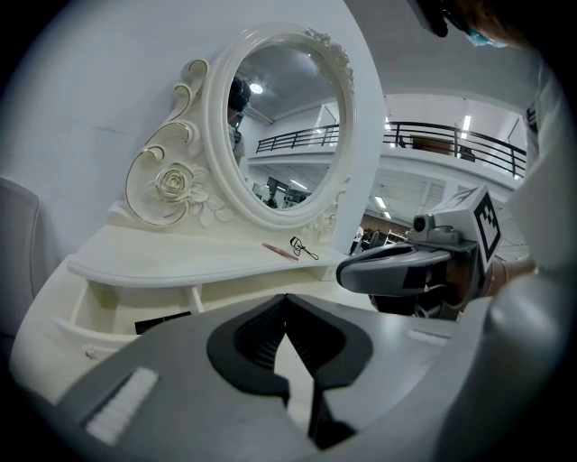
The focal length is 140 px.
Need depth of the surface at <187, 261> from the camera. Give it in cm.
Around 17.0 centimeters.
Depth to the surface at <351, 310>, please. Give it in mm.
Around 70 millimeters.
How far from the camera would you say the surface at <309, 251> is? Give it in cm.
Around 43.9 centimeters.
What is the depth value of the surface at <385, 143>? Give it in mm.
Around 2548 millimeters.
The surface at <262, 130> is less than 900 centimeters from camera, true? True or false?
True.
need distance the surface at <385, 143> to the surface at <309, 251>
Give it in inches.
Around 150.0 inches.
